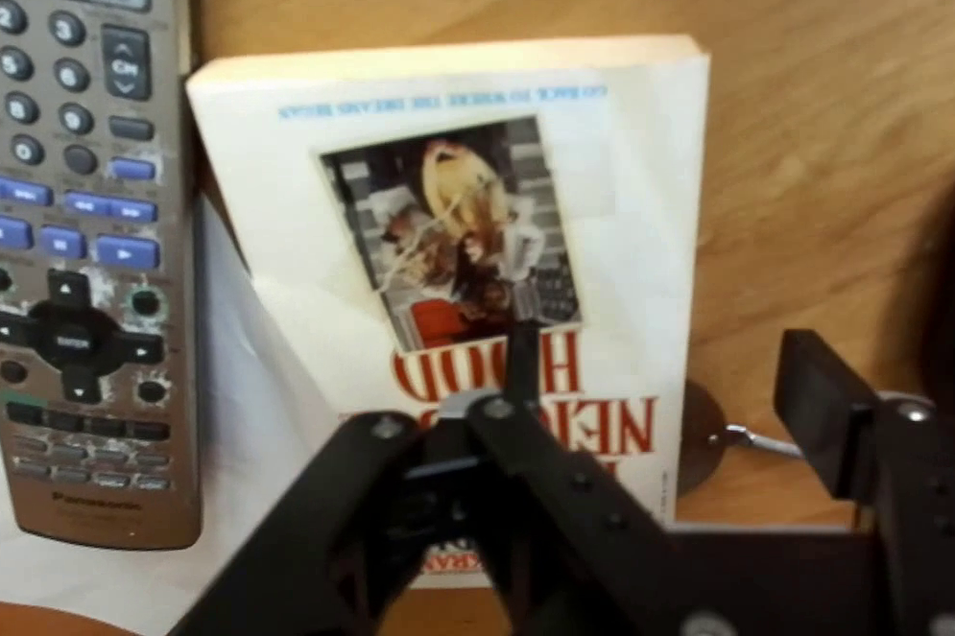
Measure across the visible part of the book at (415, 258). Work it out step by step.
Real size ≈ 10.6 cm
Opposite edges: (239, 245), (692, 280)
Size in the image = √((692 - 239)² + (280 - 245)²) = 454 px
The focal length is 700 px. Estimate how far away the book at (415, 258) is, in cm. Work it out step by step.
Depth = focal length · real size / size in the image = 700 · 10.6 / 454 = 16.3 cm
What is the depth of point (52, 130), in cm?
14.5
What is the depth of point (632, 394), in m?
0.190
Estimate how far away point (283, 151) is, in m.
0.148
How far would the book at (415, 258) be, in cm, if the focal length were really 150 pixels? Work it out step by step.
Depth = focal length · real size / size in the image = 150 · 10.6 / 454 = 3.5 cm
